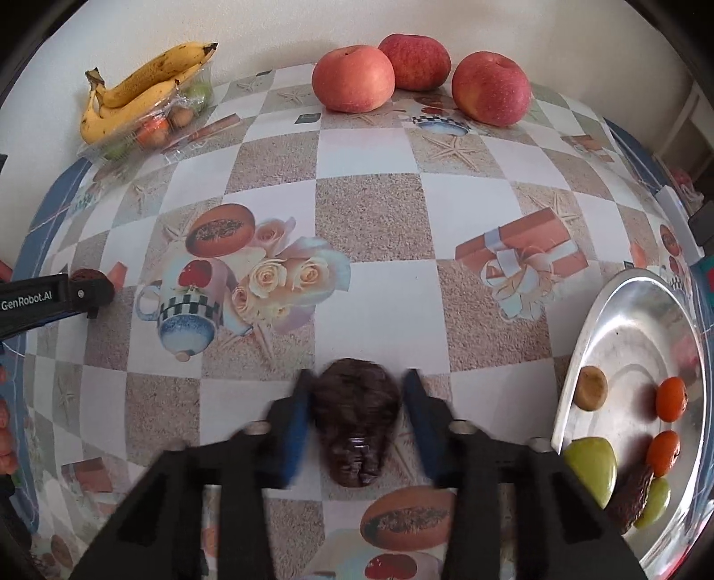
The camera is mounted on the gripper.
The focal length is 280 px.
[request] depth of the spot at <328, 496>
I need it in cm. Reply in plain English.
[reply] Looking through the camera, the spot at <328, 496> is about 10.8 cm away.
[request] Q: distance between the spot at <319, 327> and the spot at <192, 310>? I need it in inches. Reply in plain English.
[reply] The estimated distance from the spot at <192, 310> to the spot at <319, 327> is 3.1 in.
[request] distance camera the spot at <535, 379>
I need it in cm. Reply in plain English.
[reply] The estimated depth of the spot at <535, 379> from the camera is 12.2 cm.
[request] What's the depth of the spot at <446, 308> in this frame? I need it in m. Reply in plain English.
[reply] In camera coordinates, the spot at <446, 308> has a depth of 0.136 m.
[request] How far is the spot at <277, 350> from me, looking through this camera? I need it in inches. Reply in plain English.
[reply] Measured from the camera, the spot at <277, 350> is 5.2 in away.
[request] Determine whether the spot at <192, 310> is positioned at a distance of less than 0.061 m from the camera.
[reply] No.
